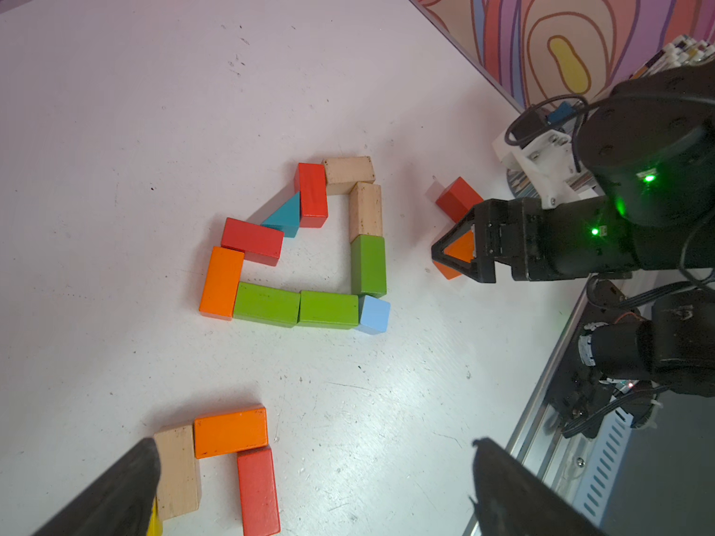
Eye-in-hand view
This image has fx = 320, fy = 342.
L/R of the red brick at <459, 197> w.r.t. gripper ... right
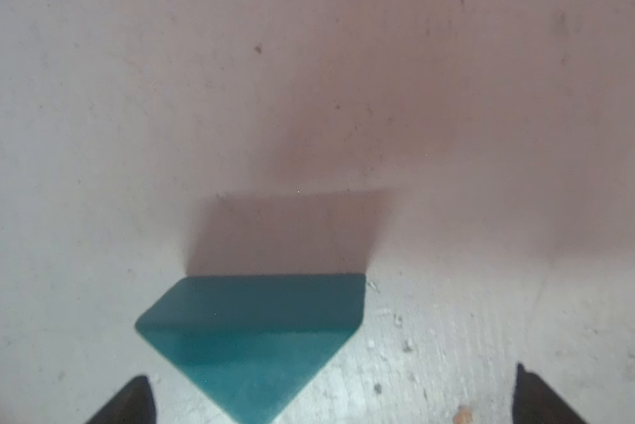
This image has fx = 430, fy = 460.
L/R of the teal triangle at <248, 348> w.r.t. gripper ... left
